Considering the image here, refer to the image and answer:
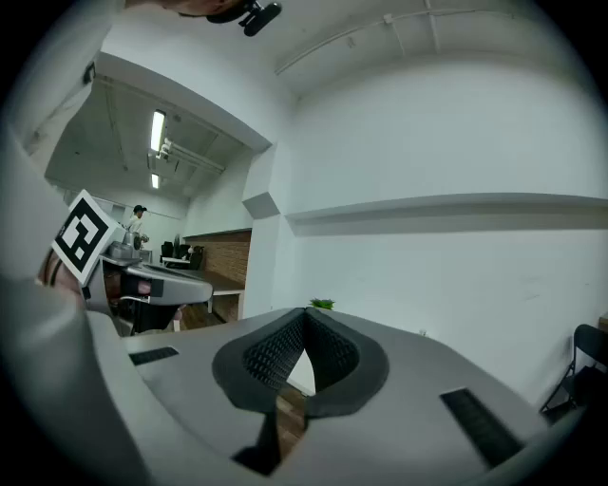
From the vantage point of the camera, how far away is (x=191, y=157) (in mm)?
2405

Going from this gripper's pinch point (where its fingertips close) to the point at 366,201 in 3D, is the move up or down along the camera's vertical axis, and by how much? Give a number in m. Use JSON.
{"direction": "up", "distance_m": 0.288}

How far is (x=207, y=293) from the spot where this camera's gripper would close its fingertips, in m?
0.104

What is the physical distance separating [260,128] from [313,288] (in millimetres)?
1470

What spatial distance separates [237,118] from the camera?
2.947 ft

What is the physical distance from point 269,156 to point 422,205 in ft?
4.148

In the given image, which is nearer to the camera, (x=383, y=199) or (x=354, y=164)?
(x=383, y=199)

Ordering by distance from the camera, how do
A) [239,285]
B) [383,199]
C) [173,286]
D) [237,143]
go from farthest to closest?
1. [237,143]
2. [239,285]
3. [383,199]
4. [173,286]

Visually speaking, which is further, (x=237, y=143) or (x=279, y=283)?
(x=237, y=143)

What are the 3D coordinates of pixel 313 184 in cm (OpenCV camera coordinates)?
(6.6, -43.6, 103.5)

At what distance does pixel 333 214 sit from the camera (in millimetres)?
1035

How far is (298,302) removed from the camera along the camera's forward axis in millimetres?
1126

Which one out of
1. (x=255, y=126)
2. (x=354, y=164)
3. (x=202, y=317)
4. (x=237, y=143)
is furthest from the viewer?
(x=237, y=143)

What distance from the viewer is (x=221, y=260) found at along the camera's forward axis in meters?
2.301

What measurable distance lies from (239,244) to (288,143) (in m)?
1.470

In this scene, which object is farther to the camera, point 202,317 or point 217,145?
point 217,145

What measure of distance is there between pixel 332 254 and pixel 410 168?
2.434 ft

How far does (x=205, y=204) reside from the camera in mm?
3158

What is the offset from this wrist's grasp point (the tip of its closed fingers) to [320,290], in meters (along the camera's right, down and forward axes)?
(0.121, 0.306, 0.921)

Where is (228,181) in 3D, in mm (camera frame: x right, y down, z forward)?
(-1455, -1155, 2422)

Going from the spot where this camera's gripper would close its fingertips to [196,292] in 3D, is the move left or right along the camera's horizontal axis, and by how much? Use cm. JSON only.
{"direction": "left", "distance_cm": 10.7}

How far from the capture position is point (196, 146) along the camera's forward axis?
245.3 cm

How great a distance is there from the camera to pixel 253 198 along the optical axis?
1202mm

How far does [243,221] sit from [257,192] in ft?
2.207

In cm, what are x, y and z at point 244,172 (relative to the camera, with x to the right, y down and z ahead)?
(-96.3, -111.9, 205.7)

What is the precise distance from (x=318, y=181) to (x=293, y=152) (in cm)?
55.1

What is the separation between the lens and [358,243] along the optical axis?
923 mm
